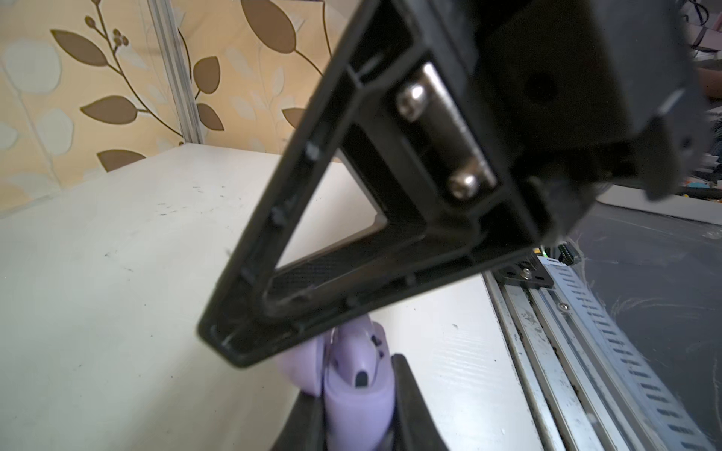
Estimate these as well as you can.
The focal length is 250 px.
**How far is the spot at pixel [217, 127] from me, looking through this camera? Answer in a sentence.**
The camera is separated from the spot at pixel [217, 127] by 732 millimeters.

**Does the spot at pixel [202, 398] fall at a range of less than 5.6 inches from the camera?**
no

